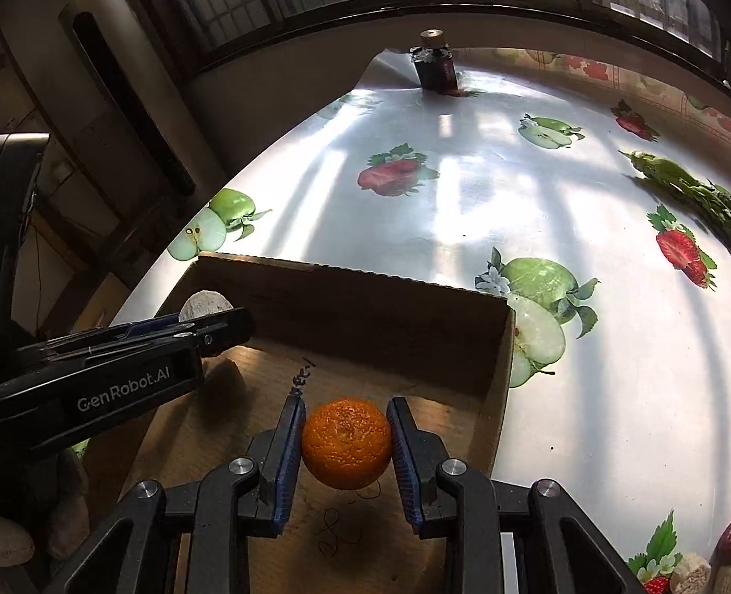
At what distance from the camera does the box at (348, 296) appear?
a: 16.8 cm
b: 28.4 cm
a
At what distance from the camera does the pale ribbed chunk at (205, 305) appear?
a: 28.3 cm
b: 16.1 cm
b
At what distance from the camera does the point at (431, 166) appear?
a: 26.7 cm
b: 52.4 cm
a
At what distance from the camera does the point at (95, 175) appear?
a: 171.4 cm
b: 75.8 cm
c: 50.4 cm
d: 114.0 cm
d
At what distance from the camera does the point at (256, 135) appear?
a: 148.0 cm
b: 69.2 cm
a
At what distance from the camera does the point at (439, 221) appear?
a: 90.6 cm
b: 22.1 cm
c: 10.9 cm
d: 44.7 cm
b
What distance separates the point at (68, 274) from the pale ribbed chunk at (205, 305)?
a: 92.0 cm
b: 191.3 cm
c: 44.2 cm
b
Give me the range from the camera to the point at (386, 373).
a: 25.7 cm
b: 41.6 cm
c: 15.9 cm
c
